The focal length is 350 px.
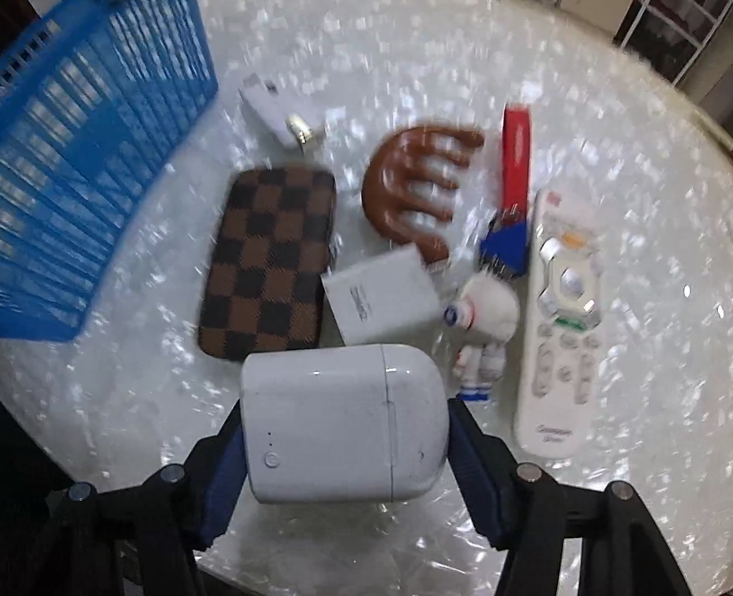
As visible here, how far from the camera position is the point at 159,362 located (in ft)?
0.555

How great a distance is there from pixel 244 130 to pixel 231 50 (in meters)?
0.135

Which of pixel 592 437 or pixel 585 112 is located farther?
pixel 585 112

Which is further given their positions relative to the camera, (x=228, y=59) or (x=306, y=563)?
(x=228, y=59)

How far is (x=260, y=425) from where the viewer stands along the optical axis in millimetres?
90

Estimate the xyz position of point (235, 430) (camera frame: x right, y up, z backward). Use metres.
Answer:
(-0.037, -0.038, -0.089)

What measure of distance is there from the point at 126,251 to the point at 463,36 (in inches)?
13.93

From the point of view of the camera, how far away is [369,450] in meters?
0.088

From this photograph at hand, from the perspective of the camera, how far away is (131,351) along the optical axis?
0.170 meters

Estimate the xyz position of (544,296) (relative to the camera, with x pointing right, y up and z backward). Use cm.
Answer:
(9.1, 0.2, -15.9)

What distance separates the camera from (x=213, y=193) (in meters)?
0.200

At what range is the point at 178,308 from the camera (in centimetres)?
17.8

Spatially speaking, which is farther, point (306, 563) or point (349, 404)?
point (306, 563)

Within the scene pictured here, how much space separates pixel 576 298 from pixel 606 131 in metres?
0.201

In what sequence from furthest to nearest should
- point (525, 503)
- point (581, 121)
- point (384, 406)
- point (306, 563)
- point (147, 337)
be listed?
point (581, 121) → point (147, 337) → point (306, 563) → point (384, 406) → point (525, 503)

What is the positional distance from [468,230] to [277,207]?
110mm

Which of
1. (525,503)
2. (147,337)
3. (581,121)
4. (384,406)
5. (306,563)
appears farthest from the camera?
(581,121)

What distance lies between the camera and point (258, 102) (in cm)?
20.6

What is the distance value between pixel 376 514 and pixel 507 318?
0.116 meters

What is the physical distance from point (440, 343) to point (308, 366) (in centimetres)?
9.7

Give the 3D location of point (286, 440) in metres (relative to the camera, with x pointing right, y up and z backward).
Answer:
(-0.022, -0.040, -0.089)

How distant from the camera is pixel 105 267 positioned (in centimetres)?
18.2

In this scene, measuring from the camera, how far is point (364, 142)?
212 mm
